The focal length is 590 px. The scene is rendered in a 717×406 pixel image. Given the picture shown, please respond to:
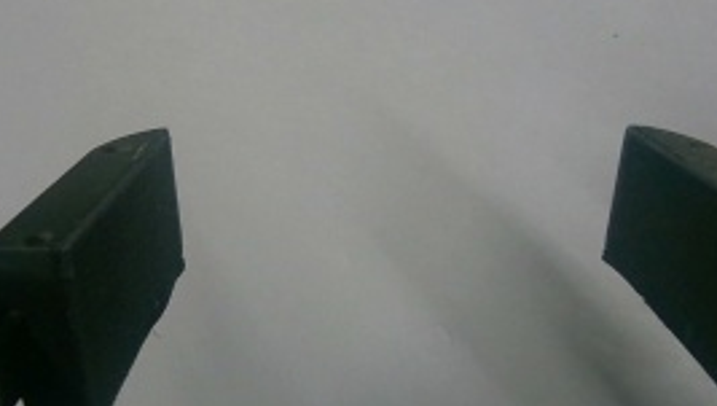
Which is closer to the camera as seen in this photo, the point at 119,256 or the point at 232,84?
the point at 119,256

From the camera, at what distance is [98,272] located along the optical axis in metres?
0.073

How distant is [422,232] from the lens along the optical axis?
0.475ft

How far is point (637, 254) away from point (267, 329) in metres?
0.088

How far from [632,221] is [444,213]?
53mm

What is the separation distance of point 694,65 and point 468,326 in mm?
84

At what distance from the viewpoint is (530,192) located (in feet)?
0.462

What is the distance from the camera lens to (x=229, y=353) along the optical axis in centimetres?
14.8

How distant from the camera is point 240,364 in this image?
0.146 meters

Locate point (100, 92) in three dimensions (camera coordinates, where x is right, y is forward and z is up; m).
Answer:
(-0.088, 0.196, 0.038)

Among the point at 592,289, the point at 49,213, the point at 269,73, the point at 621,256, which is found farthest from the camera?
the point at 269,73

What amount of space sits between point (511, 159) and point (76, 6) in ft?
0.574

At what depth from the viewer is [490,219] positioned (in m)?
0.141

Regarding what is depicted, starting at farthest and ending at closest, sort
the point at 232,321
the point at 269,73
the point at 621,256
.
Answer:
the point at 269,73 → the point at 232,321 → the point at 621,256

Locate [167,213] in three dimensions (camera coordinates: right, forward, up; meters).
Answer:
(-0.031, 0.096, -0.002)

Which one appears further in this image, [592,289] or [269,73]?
[269,73]

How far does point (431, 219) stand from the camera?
14.6 centimetres

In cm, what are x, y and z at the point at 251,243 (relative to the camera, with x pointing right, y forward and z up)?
(-2.9, 15.8, -1.1)

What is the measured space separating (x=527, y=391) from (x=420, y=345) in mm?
25

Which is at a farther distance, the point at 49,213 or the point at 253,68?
the point at 253,68

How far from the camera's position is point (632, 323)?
0.124 meters

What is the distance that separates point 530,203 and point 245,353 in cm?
7.9

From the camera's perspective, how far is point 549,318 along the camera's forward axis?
12.9 cm
